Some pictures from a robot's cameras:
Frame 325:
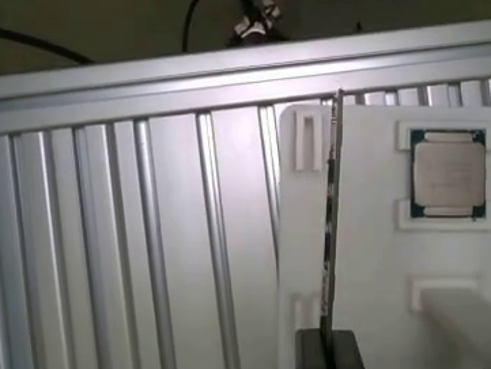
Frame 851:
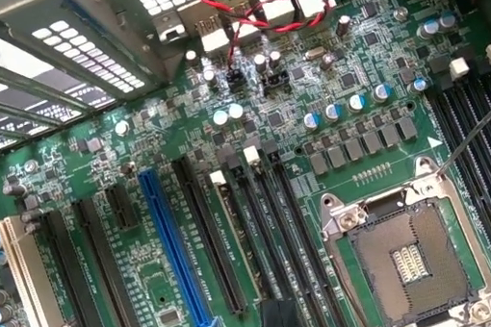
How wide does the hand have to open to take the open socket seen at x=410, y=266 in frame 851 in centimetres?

5.0 cm

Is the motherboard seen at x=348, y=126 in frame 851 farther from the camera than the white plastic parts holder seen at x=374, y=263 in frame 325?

no

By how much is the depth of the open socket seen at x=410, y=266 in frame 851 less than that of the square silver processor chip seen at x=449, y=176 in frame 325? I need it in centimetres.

11.1 cm

